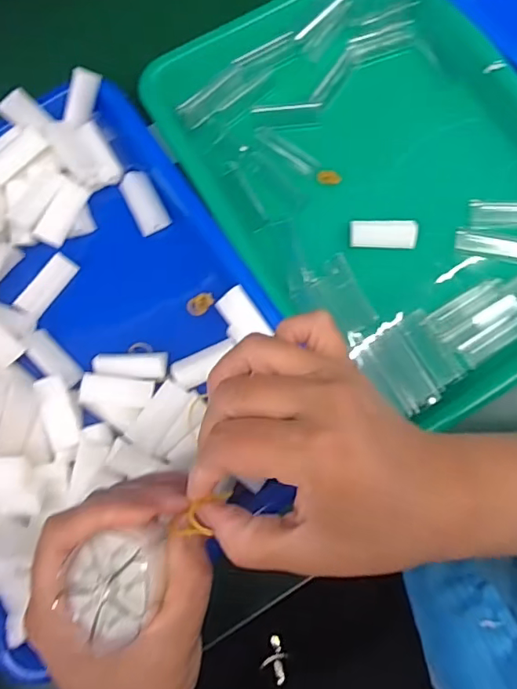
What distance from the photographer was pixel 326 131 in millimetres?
389

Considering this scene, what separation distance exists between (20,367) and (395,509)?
10.29 inches

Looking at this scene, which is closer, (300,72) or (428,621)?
(428,621)

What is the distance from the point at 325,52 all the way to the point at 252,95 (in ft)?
0.230

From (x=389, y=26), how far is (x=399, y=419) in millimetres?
327

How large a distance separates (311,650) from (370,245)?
0.860 ft

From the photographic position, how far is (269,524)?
0.227 metres

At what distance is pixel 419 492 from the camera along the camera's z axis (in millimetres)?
214

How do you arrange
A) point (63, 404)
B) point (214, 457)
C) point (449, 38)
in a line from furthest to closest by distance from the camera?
point (449, 38)
point (63, 404)
point (214, 457)

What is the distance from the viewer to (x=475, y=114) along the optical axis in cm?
38.1

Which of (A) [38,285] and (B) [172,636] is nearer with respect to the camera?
(B) [172,636]

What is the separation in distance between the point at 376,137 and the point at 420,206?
0.066 m

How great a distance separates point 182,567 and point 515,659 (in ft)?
0.447

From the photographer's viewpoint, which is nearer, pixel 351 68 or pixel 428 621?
pixel 428 621

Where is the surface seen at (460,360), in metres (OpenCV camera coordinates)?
(0.140, 0.009, 0.362)

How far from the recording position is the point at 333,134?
38.9 cm

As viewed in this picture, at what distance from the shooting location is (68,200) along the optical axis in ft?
1.176

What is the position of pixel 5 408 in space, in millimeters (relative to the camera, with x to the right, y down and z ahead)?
(-152, 36, 324)

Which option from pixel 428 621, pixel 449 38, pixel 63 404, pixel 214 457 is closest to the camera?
pixel 214 457

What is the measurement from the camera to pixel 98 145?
1.211ft

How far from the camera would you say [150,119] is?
37.0 centimetres

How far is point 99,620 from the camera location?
0.213 metres

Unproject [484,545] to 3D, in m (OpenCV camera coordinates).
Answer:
(0.095, 0.083, 0.230)
